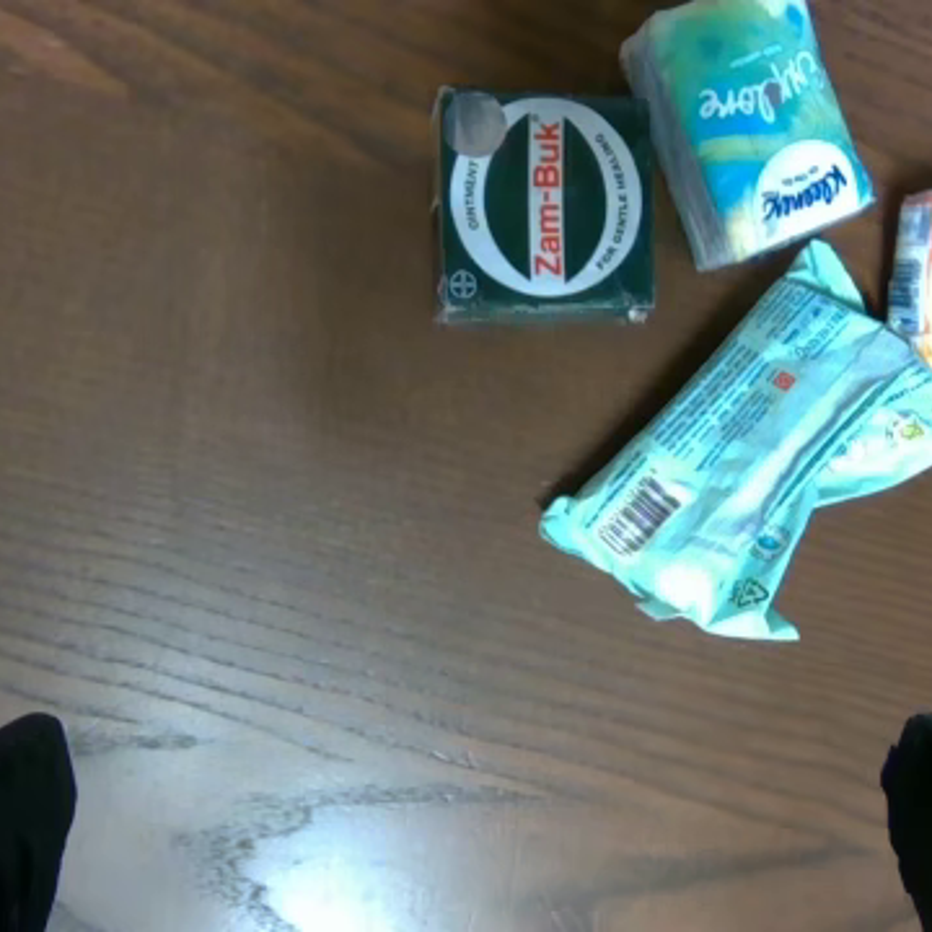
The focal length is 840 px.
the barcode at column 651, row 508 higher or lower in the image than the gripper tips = higher
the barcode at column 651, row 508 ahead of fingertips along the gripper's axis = 14.3 centimetres
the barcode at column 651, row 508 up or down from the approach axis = down
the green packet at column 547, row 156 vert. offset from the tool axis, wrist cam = 4.7 centimetres up
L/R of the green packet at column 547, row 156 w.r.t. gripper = right
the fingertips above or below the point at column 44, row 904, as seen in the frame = above
